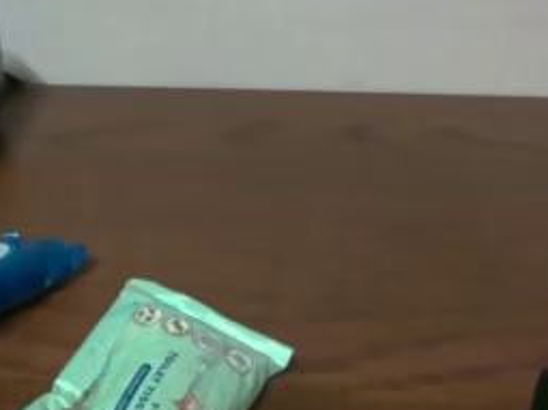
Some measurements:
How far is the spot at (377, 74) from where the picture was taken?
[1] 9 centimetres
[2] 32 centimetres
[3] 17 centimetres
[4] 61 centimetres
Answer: 4
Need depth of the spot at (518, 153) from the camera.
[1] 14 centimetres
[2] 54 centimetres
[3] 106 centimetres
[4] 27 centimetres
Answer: 2
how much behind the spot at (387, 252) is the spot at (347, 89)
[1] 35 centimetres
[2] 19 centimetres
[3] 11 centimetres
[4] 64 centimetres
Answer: 2
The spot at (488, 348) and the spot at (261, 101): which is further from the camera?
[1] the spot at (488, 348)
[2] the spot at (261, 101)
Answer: 2
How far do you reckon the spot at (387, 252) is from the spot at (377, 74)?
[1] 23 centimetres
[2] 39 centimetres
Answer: 1
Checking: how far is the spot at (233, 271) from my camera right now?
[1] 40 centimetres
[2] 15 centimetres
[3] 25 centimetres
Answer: 1
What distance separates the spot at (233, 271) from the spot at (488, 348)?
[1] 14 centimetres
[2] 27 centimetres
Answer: 1
